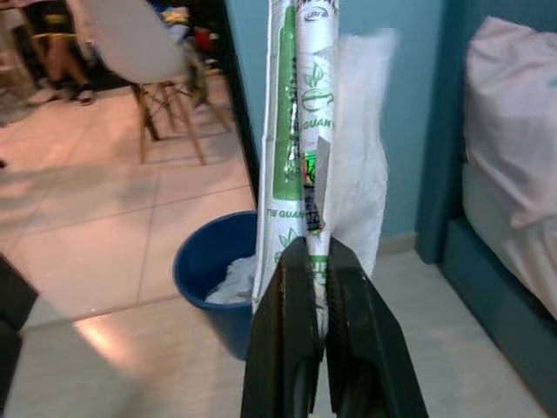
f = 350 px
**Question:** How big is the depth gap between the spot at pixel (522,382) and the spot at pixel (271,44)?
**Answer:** ~65.7 cm

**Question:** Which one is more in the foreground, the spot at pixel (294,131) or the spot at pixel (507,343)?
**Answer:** the spot at pixel (294,131)

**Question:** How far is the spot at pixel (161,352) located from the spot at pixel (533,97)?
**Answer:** ~97.5 cm

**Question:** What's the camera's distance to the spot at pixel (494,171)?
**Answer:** ~63.7 cm

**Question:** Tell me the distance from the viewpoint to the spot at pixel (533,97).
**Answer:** ~55.1 cm

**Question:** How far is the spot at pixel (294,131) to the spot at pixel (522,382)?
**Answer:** ~94.6 cm

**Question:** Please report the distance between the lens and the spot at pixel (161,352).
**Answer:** ~92.5 cm

